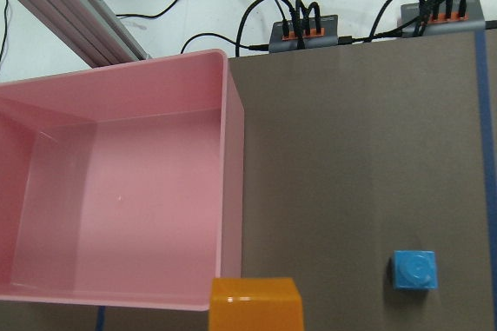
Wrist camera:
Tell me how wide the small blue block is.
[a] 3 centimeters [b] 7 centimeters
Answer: a
